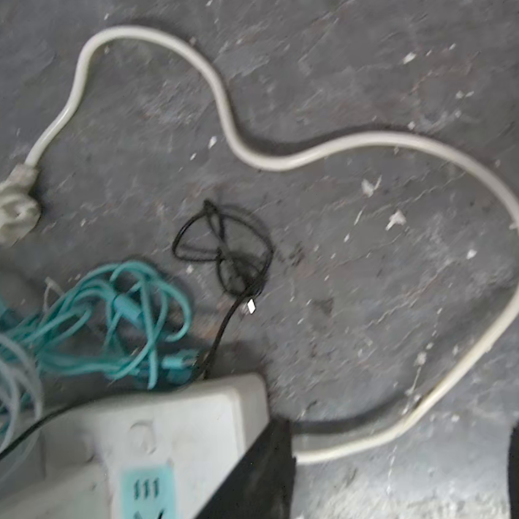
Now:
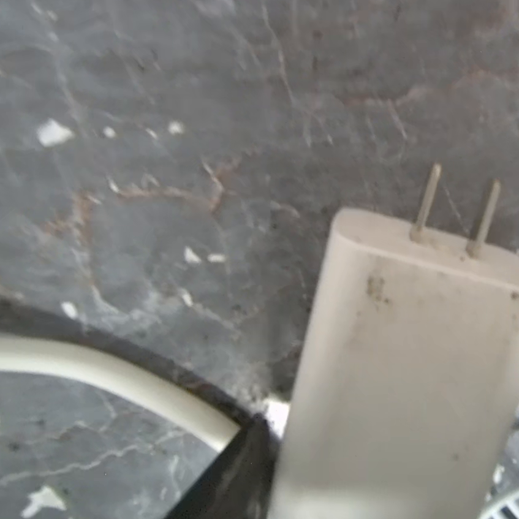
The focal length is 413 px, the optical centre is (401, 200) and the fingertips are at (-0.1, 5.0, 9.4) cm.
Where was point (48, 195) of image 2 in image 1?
[406, 80]
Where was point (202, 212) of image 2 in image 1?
[463, 76]
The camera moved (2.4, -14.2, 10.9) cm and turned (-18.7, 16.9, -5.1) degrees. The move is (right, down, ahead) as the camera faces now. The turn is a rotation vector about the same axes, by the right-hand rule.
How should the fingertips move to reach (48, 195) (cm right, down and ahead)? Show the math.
In image 1: (406, 80)
Lens distortion: small
Without the rotation = (406, 80) rotated by (18.7, -16.9, 5.1) degrees = (290, -103)
Shift in y = -103 - 195 = -298 px
Pixels from centre = -103 - 200 = -303 px
Depth = (focal length · move down - pixels from centre · move ahead) / shift = (413 · (-14.2) - (-303) · 10.9) / (-298) = (-5864.6 - (-3302.7)) / (-298) = -2561.9 / (-298) = 8.6 cm
Right of the camera = (x - centre x) · depth / focal length = (48 - 401) · 8.6 / 413 = -7.4 cm
Down from the camera = (y - centre y) · depth / focal length = (195 - 200) · 8.6 / 413 = -0.1 cm
Offset = (right, down, depth) - fingertips = (-7.4, -0.1, 8.6) - (-0.1, 5.0, 9.4) = (-7.3, -5.1, -0.8) cm
Between the fingers? no
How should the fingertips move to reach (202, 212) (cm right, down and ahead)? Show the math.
In image 1: (463, 76)
Lens distortion: small
Without the rotation = (463, 76) rotated by (18.7, -16.9, 5.1) degrees = (359, -91)
Shift in y = -91 - 212 = -303 px
Pixels from centre = -91 - 200 = -291 px
Depth = (focal length · move down - pixels from centre · move ahead) / shift = (413 · (-14.2) - (-291) · 10.9) / (-303) = (-5864.6 - (-3171.9)) / (-303) = -2692.7 / (-303) = 8.9 cm
Right of the camera = (x - centre x) · depth / focal length = (202 - 401) · 8.9 / 413 = -4.3 cm
Down from the camera = (y - centre y) · depth / focal length = (212 - 200) · 8.9 / 413 = 0.3 cm
Offset = (right, down, depth) - fingertips = (-4.3, 0.3, 8.9) - (-0.1, 5.0, 9.4) = (-4.2, -4.7, -0.5) cm
Between the fingers? no
